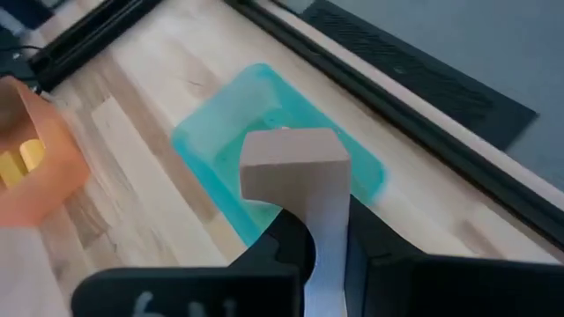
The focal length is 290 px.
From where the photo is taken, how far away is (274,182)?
8.5 cm

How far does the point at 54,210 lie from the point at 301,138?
0.426m

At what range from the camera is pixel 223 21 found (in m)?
0.442

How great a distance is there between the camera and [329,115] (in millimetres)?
335

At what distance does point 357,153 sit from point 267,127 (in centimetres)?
13.3

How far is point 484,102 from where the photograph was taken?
60.3cm

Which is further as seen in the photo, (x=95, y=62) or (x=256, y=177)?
(x=95, y=62)

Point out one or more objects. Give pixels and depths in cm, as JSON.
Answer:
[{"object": "teal bin", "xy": [211, 132], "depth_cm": 33.2}, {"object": "tan block", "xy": [294, 165], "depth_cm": 8.2}]

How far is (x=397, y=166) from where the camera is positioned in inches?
11.64

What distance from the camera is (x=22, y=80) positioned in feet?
1.560

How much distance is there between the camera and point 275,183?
8.5 centimetres

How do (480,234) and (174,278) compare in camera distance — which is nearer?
(174,278)

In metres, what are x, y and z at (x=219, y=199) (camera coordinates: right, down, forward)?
(-0.062, 0.038, 0.274)

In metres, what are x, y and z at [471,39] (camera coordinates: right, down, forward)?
(0.742, -0.482, 1.123)

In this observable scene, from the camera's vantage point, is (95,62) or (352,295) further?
(95,62)

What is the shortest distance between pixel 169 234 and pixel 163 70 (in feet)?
0.830

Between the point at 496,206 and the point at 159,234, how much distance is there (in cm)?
35.1

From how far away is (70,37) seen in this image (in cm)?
50.1
